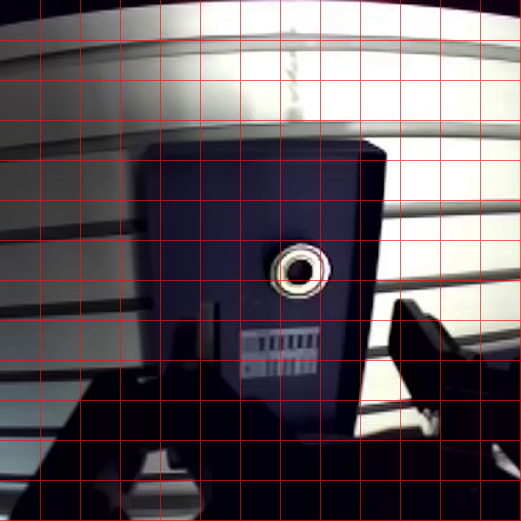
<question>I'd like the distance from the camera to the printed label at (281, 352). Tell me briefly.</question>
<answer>It's roughly 13 inches from the lens.</answer>
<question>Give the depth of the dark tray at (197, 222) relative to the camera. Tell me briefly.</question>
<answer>The camera is 12 inches from the dark tray at (197, 222).</answer>
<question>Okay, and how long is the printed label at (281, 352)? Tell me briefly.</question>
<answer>2 inches, roughly.</answer>
